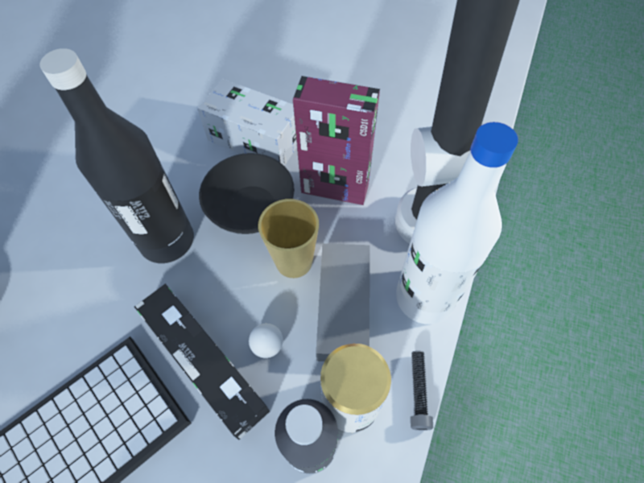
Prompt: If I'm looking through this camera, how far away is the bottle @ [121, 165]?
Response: ~47.9cm.

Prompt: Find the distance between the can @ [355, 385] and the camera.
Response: ~44.7cm.

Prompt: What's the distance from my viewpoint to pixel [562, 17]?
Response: ~228.3cm.

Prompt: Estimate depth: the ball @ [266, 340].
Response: ~55.5cm.

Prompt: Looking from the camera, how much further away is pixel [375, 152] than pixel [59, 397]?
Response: ~18.3cm.

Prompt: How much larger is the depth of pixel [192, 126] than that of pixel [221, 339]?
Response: ~16.6cm.

